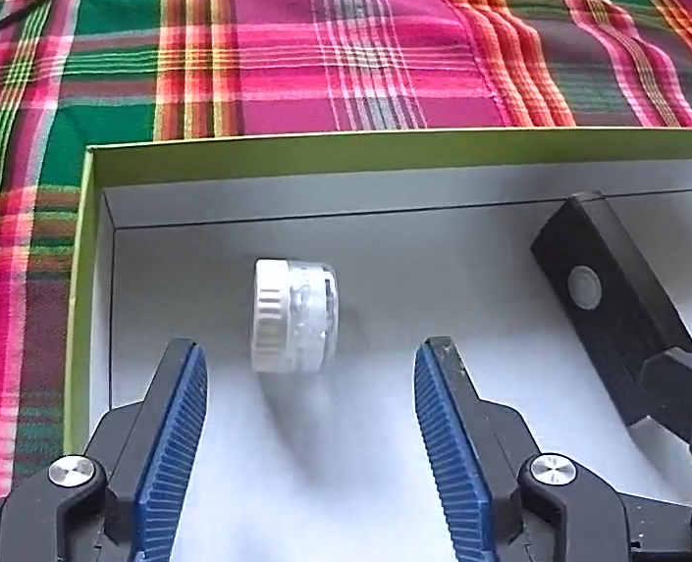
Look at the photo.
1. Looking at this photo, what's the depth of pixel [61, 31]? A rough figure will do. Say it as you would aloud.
twenty-one centimetres
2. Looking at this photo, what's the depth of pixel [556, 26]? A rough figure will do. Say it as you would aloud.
twenty-five centimetres
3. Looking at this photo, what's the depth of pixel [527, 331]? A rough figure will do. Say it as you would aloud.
seventeen centimetres
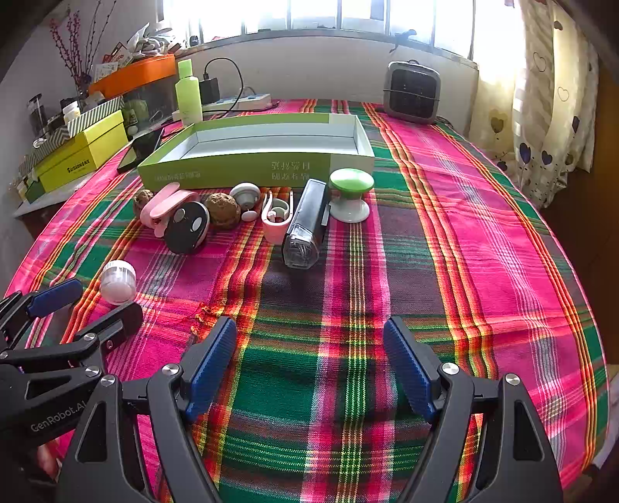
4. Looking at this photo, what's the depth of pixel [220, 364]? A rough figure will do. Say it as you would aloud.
nine centimetres
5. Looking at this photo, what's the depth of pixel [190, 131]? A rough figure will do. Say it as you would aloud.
twenty-eight centimetres
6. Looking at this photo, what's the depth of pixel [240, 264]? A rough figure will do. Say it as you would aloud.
fifteen centimetres
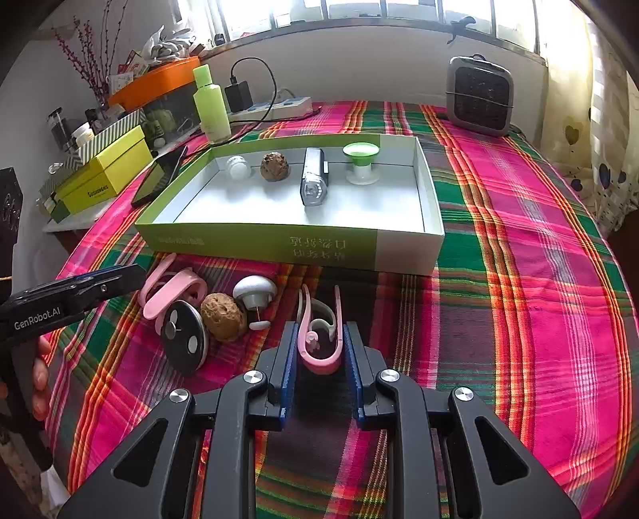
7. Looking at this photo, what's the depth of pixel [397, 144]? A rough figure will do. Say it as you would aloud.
twenty-one centimetres
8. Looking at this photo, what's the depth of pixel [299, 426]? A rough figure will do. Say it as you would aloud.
ten centimetres
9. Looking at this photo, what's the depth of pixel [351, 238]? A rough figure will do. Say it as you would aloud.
thirteen centimetres
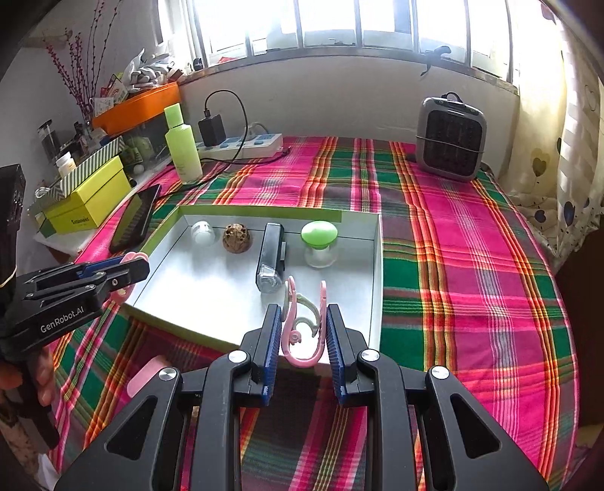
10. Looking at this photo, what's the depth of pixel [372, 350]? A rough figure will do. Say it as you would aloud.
eight centimetres
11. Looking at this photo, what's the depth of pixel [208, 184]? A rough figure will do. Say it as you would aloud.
thirty-seven centimetres
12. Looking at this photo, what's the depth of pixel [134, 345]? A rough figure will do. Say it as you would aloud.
seventeen centimetres
